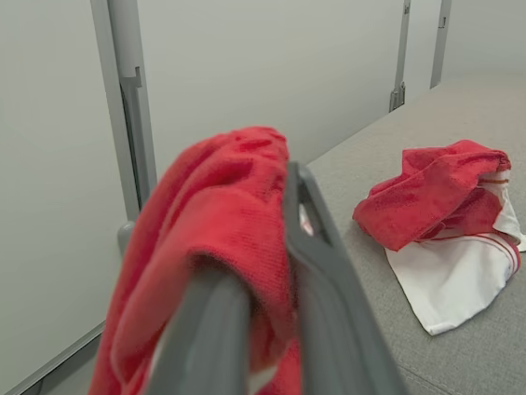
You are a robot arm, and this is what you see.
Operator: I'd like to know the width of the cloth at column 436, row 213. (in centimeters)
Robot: 14.1 centimeters
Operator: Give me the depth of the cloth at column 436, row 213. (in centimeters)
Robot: 43.4 centimeters
